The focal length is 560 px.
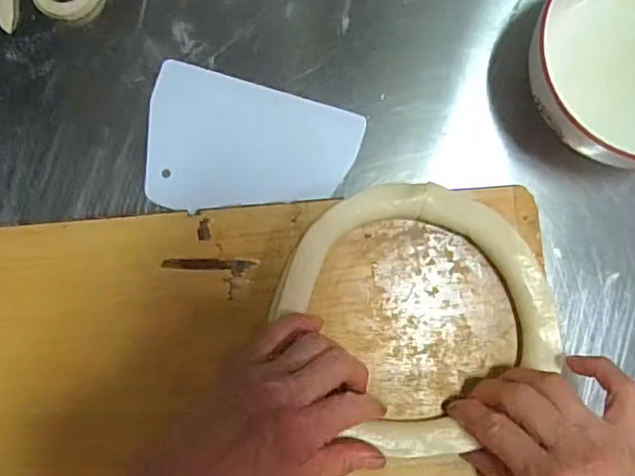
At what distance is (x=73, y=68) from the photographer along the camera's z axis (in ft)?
1.332

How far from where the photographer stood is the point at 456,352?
375 mm

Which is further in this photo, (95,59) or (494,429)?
(95,59)

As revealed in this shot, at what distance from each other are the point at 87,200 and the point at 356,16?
0.767ft

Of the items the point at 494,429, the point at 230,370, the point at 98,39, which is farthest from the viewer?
the point at 98,39

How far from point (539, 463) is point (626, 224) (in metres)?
0.186

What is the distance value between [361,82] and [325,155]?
0.058 metres

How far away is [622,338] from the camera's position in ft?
1.248

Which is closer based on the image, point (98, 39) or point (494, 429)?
point (494, 429)

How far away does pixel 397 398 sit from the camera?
37.0 centimetres

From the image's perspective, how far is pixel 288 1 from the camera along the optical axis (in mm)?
408

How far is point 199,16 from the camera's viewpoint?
16.17 inches

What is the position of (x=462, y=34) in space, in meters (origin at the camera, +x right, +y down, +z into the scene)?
(0.101, -0.142, 0.399)

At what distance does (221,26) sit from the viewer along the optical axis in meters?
0.408

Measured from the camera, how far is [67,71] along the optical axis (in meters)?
0.407

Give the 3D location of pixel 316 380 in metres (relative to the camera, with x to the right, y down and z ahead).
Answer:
(-0.001, 0.081, 0.323)

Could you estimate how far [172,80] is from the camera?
0.404m

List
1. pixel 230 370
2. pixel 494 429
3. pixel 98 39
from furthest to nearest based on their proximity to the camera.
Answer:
pixel 98 39, pixel 230 370, pixel 494 429

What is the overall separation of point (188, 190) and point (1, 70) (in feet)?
0.556

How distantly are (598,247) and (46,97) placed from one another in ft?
1.325

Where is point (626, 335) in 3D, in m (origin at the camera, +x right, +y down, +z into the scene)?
(0.203, 0.064, 0.381)

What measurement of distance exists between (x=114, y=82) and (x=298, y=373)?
24.7cm

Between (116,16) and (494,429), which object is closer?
(494,429)
